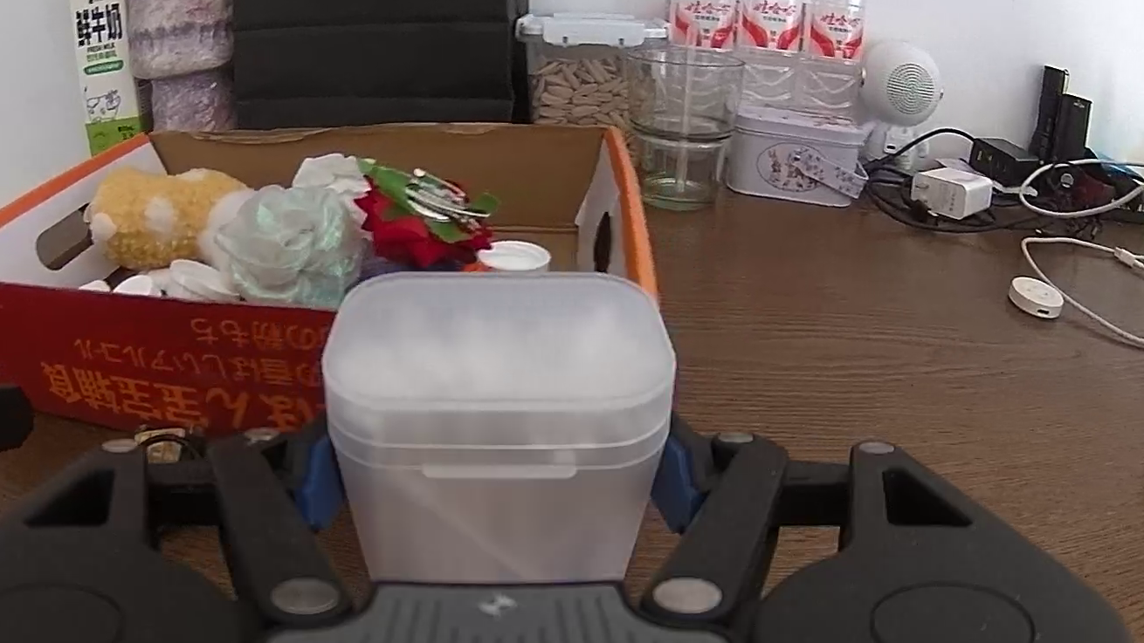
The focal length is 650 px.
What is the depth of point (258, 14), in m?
0.521
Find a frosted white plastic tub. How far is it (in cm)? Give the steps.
Pixel: (499, 408)
Endpoints: (328, 430), (670, 425)
Apparent span = sqrt((670 - 328)**2 + (430 - 425)**2) = 342 px
True span ~ 5.4 cm
Depth = focal length * true span / apparent span = 650 * 5.4 / 342 = 10.3 cm
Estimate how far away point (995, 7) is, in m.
0.488
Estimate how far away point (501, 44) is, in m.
0.491
